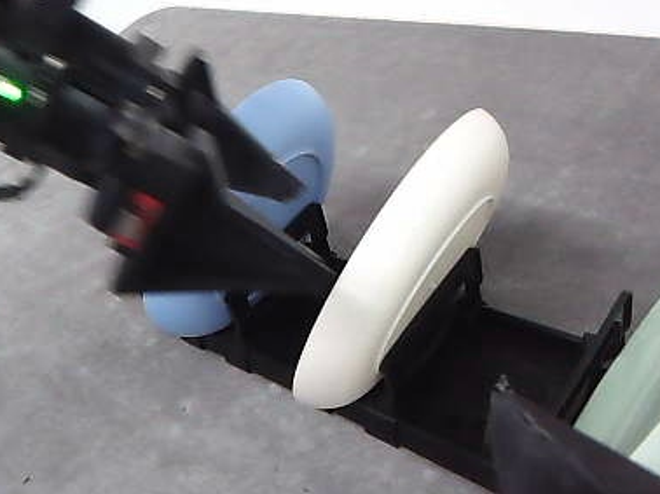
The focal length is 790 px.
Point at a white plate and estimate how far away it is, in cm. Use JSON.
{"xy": [440, 206], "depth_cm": 37.9}
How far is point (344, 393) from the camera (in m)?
0.419
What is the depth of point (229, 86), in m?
0.907
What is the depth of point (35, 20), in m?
0.315
